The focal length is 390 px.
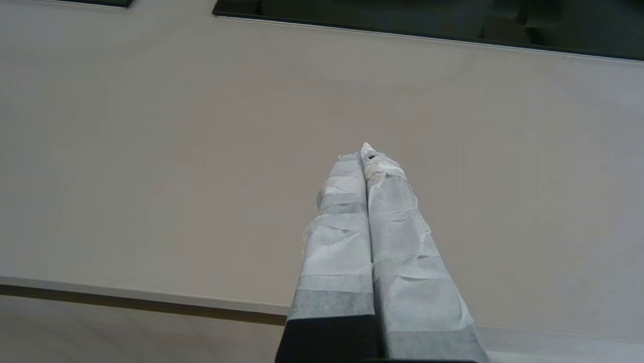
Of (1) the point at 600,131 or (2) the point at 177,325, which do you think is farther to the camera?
(1) the point at 600,131

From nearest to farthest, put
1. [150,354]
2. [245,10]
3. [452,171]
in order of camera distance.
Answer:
[150,354]
[452,171]
[245,10]

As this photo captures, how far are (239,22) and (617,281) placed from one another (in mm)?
362

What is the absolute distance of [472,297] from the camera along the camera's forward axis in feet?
0.76

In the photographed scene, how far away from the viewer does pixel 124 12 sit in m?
0.37

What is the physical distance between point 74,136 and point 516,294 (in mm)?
325

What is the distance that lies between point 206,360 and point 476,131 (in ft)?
0.81

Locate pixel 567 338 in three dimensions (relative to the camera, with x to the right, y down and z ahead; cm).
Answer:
(14.2, 9.1, 22.0)

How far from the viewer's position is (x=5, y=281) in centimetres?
23.7

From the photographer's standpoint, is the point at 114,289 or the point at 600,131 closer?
the point at 114,289

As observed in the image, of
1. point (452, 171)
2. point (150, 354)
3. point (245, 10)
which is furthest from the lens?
point (245, 10)

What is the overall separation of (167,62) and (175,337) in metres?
0.23

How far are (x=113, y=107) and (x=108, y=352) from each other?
18.4cm

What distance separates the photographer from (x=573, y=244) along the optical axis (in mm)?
251

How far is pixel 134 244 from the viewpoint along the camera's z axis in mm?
249

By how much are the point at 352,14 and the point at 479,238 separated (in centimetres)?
24.3

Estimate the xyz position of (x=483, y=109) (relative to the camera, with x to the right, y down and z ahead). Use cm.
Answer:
(13.2, -5.9, 31.5)

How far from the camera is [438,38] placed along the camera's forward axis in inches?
14.35

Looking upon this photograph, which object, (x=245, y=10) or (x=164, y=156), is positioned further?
(x=245, y=10)

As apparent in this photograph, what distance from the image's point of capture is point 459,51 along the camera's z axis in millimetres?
352

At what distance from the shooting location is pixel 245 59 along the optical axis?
13.45 inches

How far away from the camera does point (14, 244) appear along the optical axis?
248 mm

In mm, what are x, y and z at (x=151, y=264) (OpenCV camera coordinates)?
(-105, 51, 242)
